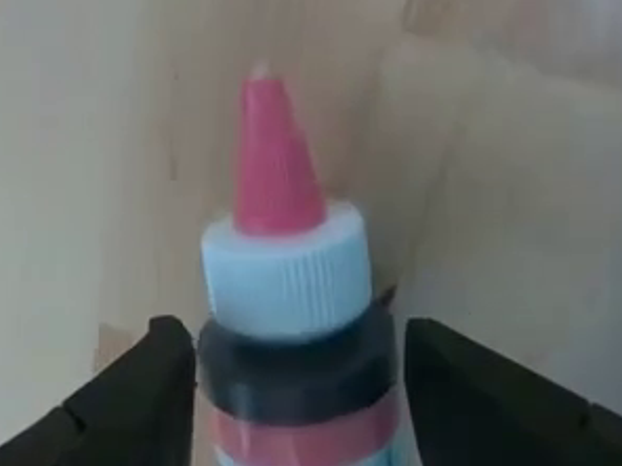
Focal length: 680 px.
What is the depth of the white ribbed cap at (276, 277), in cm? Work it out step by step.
True span: about 2.5 cm
Edge pixels: (208, 287), (369, 265)
Apparent span = sqrt((369 - 208)^2 + (287 - 265)^2) = 162 px
Distance from the camera = focal length * true span / apparent span = 680 * 2.5 / 162 = 10.5 cm
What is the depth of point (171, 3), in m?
0.121
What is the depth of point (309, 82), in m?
0.121
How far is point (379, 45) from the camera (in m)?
0.117
